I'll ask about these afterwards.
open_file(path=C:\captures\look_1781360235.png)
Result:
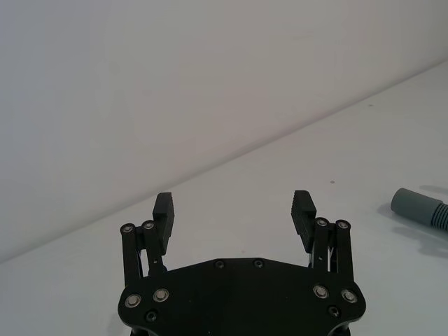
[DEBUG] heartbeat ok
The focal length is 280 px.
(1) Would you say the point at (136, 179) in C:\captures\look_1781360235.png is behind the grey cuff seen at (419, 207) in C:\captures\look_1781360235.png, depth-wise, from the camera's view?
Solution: yes
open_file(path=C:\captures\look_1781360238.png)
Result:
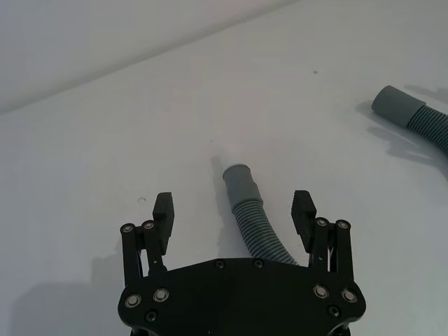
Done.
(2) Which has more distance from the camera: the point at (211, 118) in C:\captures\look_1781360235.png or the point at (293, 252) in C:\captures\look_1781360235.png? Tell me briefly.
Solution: The point at (211, 118) in C:\captures\look_1781360235.png, it's more distant.
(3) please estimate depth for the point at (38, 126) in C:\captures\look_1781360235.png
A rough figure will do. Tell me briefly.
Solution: That's 0.30 m.
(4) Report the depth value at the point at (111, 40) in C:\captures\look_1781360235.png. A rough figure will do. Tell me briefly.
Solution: 0.30 m from the camera.
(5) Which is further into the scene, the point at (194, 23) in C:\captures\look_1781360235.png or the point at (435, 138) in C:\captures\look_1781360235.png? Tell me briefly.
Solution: The point at (435, 138) in C:\captures\look_1781360235.png, by depth.
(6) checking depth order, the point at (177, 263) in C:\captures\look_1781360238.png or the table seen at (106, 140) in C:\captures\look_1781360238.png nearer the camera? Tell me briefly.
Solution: It looks like the point at (177, 263) in C:\captures\look_1781360238.png is nearer.
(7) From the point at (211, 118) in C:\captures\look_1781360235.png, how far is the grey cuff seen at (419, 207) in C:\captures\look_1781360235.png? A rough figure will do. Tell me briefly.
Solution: Roughly 0.28 m.
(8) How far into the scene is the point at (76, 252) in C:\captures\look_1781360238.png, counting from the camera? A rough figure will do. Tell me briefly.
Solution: It's about 0.22 m away.
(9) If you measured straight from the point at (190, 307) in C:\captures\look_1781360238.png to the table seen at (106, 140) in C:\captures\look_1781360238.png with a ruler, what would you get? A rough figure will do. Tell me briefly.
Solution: That's roughly 0.24 m.
